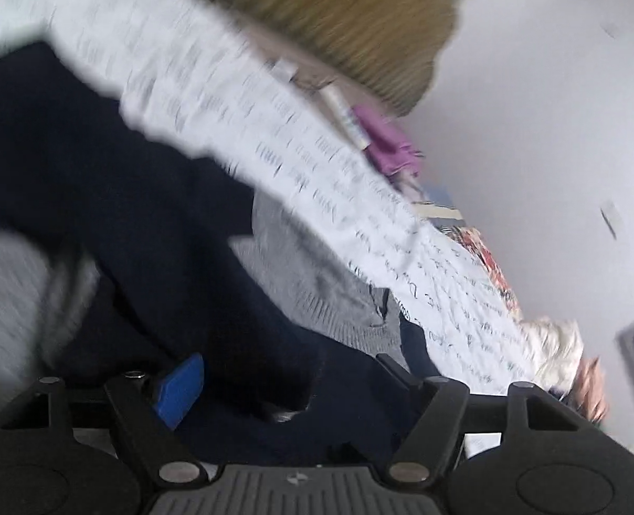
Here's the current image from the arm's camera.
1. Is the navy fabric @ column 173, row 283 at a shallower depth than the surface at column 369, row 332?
yep
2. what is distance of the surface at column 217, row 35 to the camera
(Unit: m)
0.448 m
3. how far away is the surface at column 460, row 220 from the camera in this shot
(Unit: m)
1.484 m
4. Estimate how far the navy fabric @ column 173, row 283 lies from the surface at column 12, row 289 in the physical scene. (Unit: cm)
7.6 cm
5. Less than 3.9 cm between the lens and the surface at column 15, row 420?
nope
